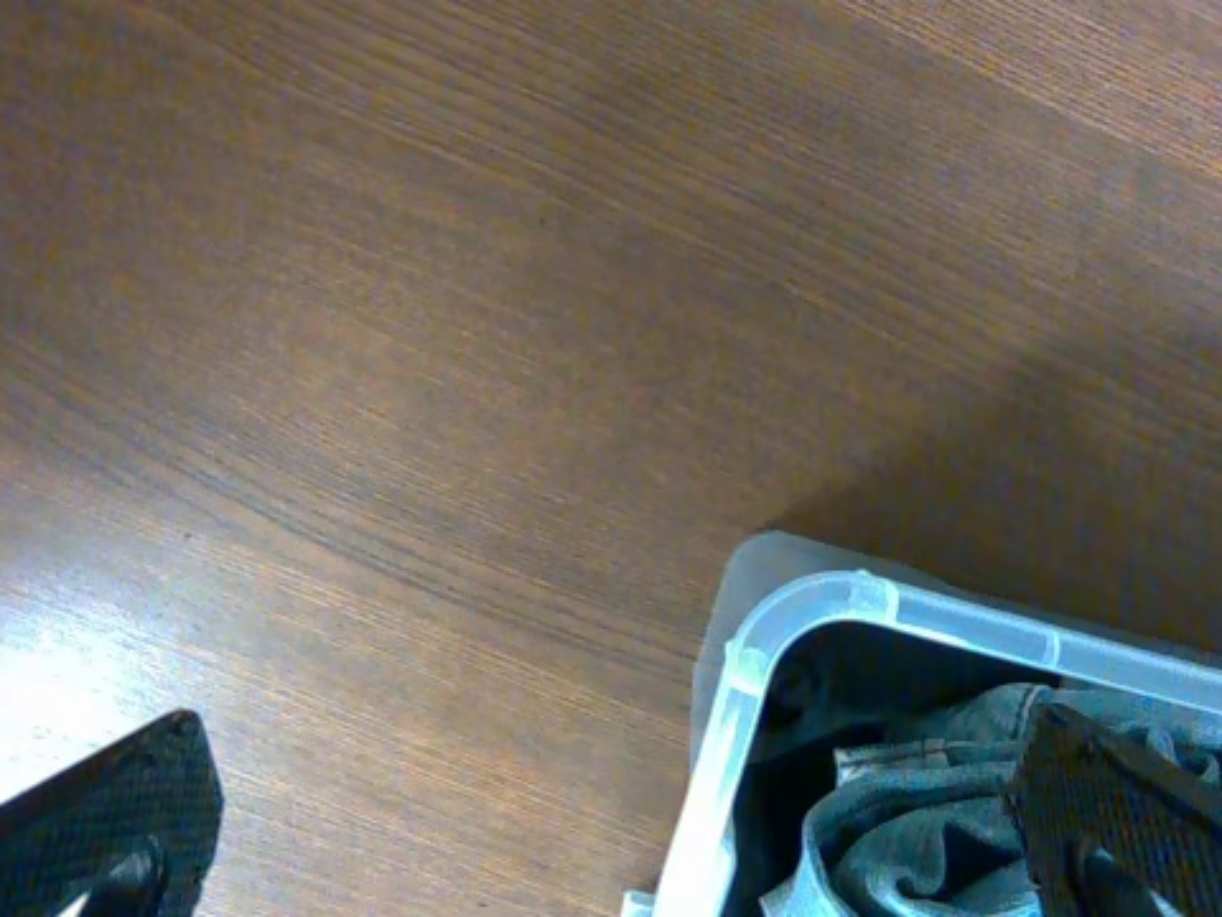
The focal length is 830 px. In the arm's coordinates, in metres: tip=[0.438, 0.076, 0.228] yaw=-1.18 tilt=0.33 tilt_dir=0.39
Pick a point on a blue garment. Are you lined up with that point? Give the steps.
Blue garment: pixel (912, 852)
Where the gripper would land: (622, 470)
Offset right in the image ≈ 0.075 m
Offset up in the image ≈ -0.078 m
Image right, in the arm's axes = (cos(yaw), sin(yaw)) = (cos(-1.18), sin(-1.18)) = (0.381, -0.925)
Image up, in the arm's axes = (-sin(yaw), cos(yaw)) = (0.925, 0.381)
Move = offset right × image right + offset up × image up = 0.075 × (0.381, -0.925) + (-0.078) × (0.925, 0.381) = (-0.044, -0.099) m
New position = tip + move = (0.438, 0.076) + (-0.044, -0.099) = (0.394, -0.023) m
Length of the move = √((-0.044)² + (-0.099)²) = 0.108 m
Lined up (within 0.02 m)? 0.108 ≥ 0.02, so no
